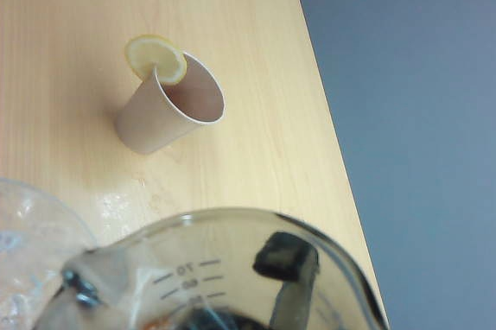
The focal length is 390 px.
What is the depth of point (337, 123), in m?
0.754
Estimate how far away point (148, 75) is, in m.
0.339
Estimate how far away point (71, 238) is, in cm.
32.5
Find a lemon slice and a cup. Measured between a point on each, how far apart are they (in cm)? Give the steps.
Lemon slice: pixel (147, 50), depth ≈ 31.9 cm
Cup: pixel (159, 114), depth ≈ 34.5 cm
Gap in the image plane ≈ 4.7 cm
Depth gap = 34.5 - 31.9 = 2.6 cm
Total distance = √(gap in the image plane² + depth gap²) = √(4.7² + 2.6²) = 5.4 cm
